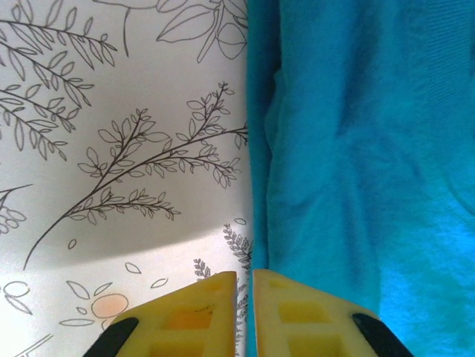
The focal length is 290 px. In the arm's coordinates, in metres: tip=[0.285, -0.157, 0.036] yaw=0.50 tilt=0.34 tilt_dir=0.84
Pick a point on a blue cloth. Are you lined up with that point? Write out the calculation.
Blue cloth: at (361, 119)
Going straight down, the gripper lands at: (227, 249)
Gap right in the image ≈ 0.045 m
Gap up in the image ≈ 0.049 m
Image right, in the arm's axes = (cos(yaw), sin(yaw)) = (cos(0.50), sin(0.50)) = (0.878, 0.479)
Image up, in the arm's axes = (-sin(yaw), cos(yaw)) = (-0.479, 0.878)
Move = gap right × image right + gap up × image up = 0.045 × (0.878, 0.479) + 0.049 × (-0.479, 0.878) = (0.016, 0.065) m
Goal = tip + move = (0.285, -0.157) + (0.016, 0.065) = (0.301, -0.092) m
Length of the move = √(0.016² + 0.065²) = 0.067 m
Lined up (within 0.02 m)? 0.067 ≥ 0.02, so no
